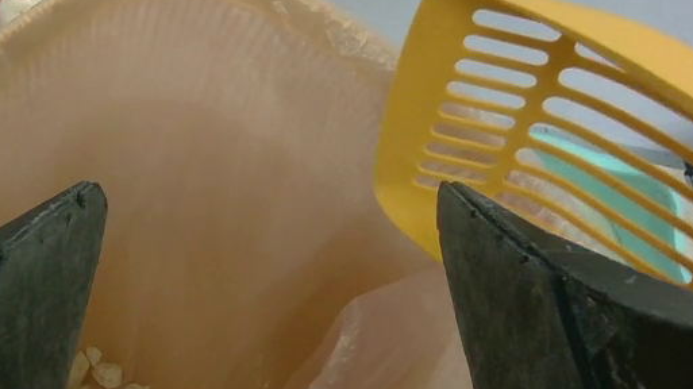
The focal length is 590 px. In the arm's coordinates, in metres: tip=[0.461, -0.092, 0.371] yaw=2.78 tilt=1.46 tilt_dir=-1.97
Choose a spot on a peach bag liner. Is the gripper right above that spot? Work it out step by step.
Peach bag liner: pixel (181, 84)
Spot straight below the gripper: (115, 384)
Gap right in the picture ≈ -0.009 m (measured parallel to the ground, though from here the point appears right of the landing spot)
Gap up in the picture ≈ 0.100 m
Picture right, in the arm's axes = (cos(yaw), sin(yaw)) = (cos(2.78), sin(2.78)) = (-0.935, 0.354)
Picture up, in the arm's axes = (-sin(yaw), cos(yaw)) = (-0.354, -0.935)
Move = gap right · picture right + gap up · picture up = -0.009 · (-0.935, 0.354) + 0.100 · (-0.354, -0.935) = (-0.027, -0.097) m
New position = tip + move = (0.461, -0.092) + (-0.027, -0.097) = (0.434, -0.189) m
Length of the move = √((-0.027)² + (-0.097)²) = 0.101 m
Lined up (within 0.02 m)? 0.101 ≥ 0.02, so no
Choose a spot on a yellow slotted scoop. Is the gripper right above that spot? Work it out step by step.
Yellow slotted scoop: pixel (484, 115)
Spot straight below the gripper: (115, 384)
Gap right in the picture ≈ 0.058 m
Gap up in the picture ≈ 0.026 m
Picture right, in the arm's axes = (cos(yaw), sin(yaw)) = (cos(2.78), sin(2.78)) = (-0.935, 0.354)
Picture up, in the arm's axes = (-sin(yaw), cos(yaw)) = (-0.354, -0.935)
Move = gap right · picture right + gap up · picture up = 0.058 · (-0.935, 0.354) + 0.026 · (-0.354, -0.935) = (-0.063, -0.004) m
New position = tip + move = (0.461, -0.092) + (-0.063, -0.004) = (0.398, -0.096) m
Length of the move = √((-0.063)² + (-0.004)²) = 0.063 m
Lined up (within 0.02 m)? 0.063 ≥ 0.02, so no
